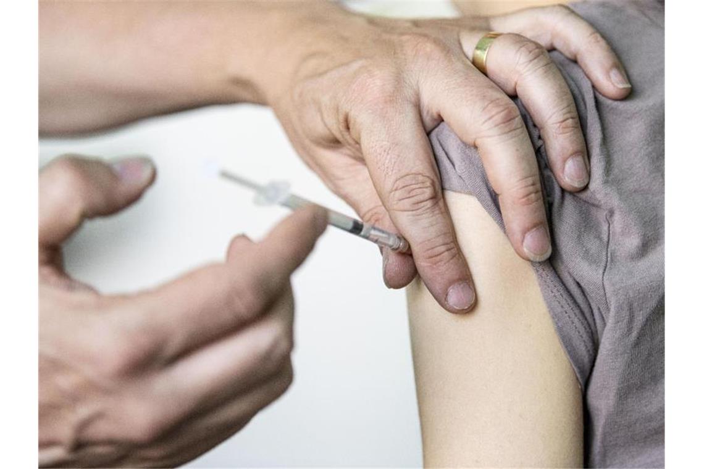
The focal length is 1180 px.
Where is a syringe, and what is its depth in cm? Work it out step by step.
Location: (333, 216)
Endpoints: (220, 172), (409, 248)
Size in the image = √((409 − 220)² + (248 − 172)²) = 204 px
Physical size ≈ 8.4 cm
Distance from the camera = focal length × physical size / size in the image = 1180 × 8.4 / 204 = 48.6 cm
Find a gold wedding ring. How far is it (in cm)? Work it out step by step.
Location: (483, 50)
Endpoints: (477, 67), (492, 31)
Size in the image = √((492 − 477)² + (67 − 31)²) = 39 px
Physical size ≈ 1.9 cm
Distance from the camera = focal length × physical size / size in the image = 1180 × 1.9 / 39 = 57.5 cm
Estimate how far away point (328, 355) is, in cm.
53.7
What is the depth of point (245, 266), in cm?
43.8
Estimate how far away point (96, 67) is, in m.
0.495
